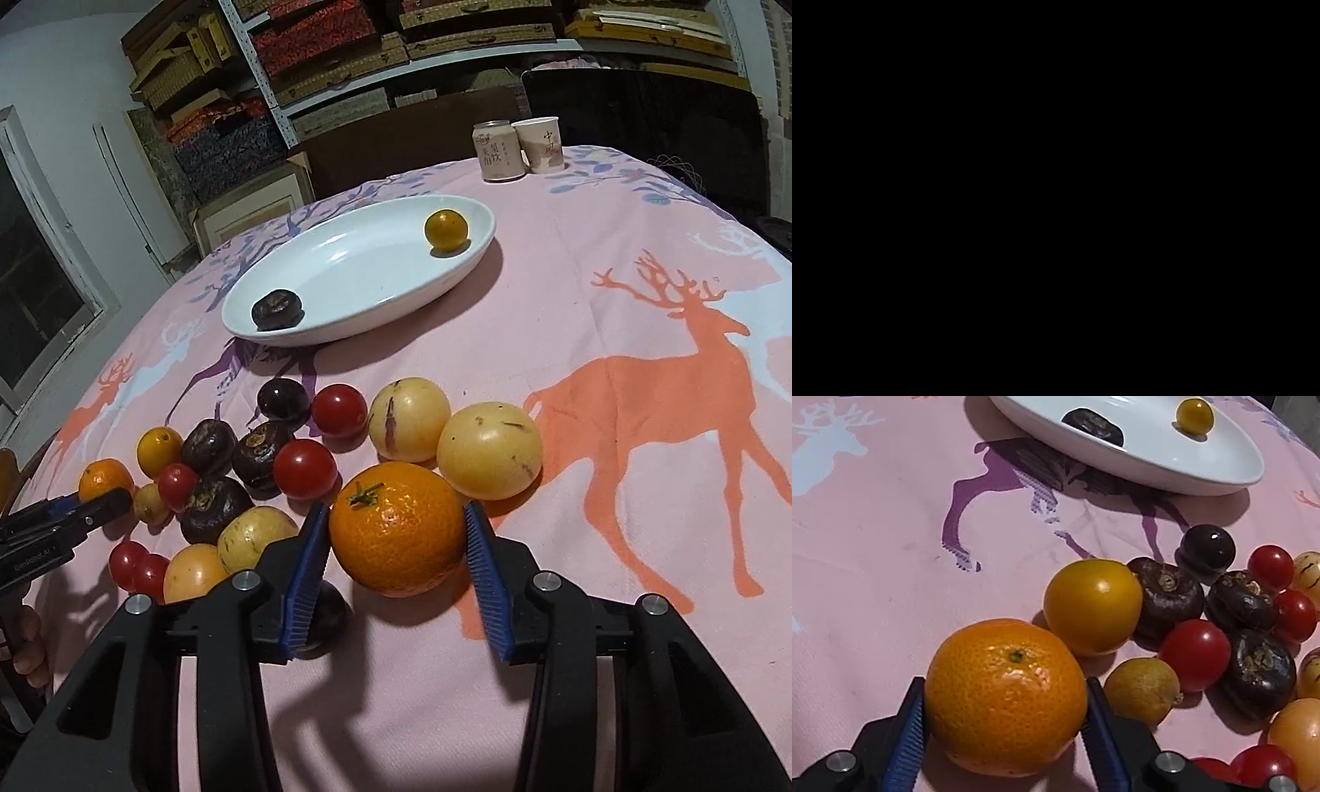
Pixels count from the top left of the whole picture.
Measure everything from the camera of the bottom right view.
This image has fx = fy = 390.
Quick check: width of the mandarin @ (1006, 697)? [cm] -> 4.5 centimeters
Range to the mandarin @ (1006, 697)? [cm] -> I'd say 9.5 centimeters.
